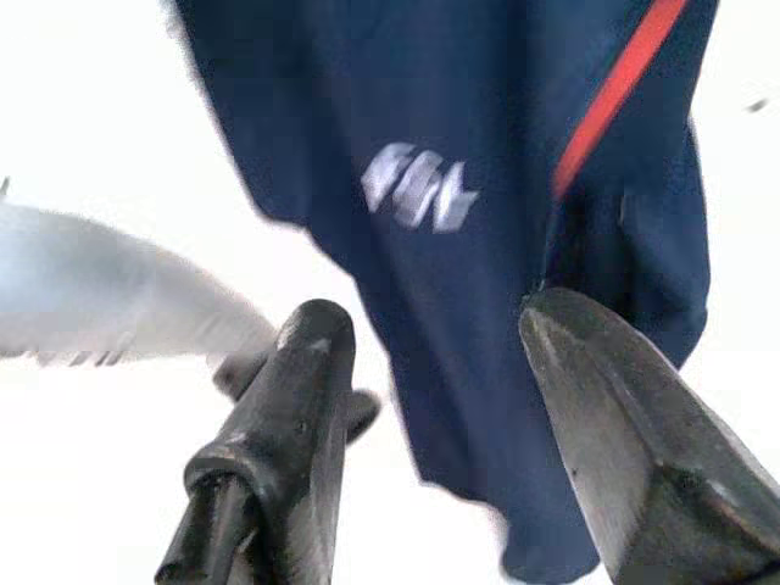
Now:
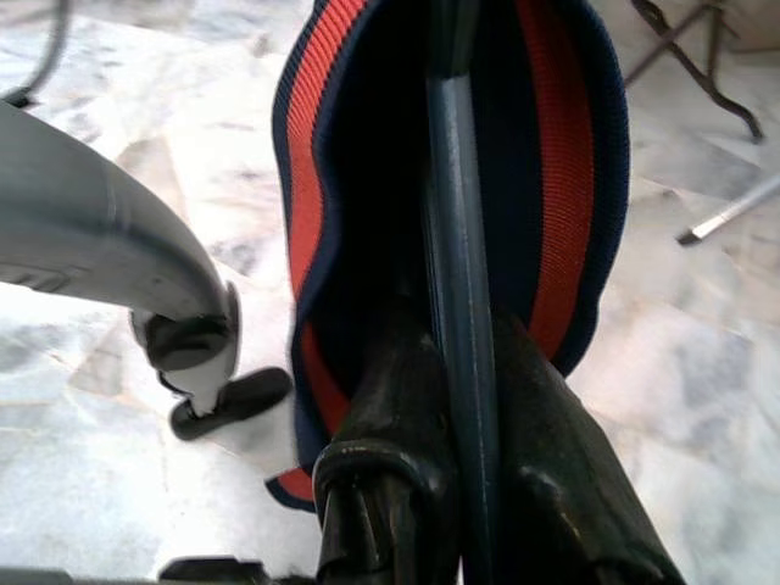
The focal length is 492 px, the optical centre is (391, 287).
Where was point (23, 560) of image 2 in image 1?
out of view
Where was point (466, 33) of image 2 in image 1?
moved
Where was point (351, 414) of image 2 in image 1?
on the gripper
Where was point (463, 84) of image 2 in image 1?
moved
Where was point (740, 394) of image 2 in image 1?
out of view
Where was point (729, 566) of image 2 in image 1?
out of view
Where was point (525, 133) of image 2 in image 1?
moved
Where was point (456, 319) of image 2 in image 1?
moved
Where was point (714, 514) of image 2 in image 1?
out of view
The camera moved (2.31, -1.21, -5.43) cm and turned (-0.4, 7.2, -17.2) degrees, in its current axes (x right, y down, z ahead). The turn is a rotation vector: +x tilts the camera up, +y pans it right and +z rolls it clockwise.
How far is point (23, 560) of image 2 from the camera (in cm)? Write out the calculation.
In image 1: out of view, so can't triangulate
Depth by eye: about 68.5 cm
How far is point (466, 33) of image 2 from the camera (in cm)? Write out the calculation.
In image 1: it moved, so can't triangulate
Depth by eye: about 6.6 cm
